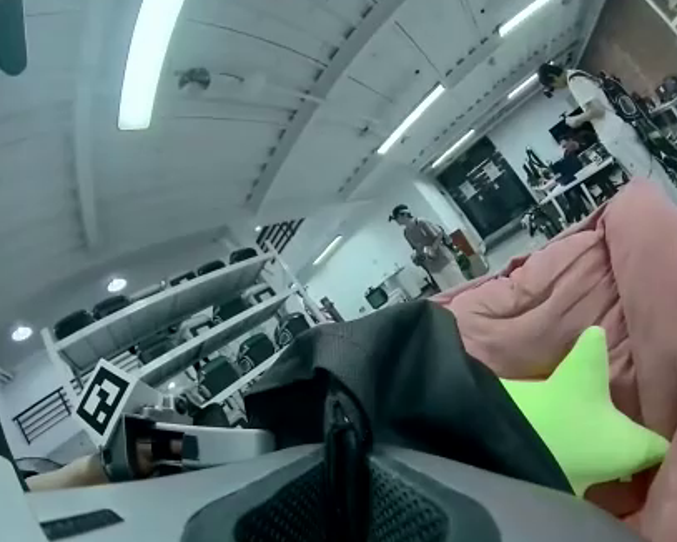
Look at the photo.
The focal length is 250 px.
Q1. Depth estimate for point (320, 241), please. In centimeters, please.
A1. 544.1

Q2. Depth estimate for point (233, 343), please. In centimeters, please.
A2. 232.3

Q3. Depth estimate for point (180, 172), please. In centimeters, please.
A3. 221.4

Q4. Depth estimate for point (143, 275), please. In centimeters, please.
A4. 240.3

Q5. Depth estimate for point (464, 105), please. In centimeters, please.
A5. 430.9

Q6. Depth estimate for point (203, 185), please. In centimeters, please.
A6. 257.6

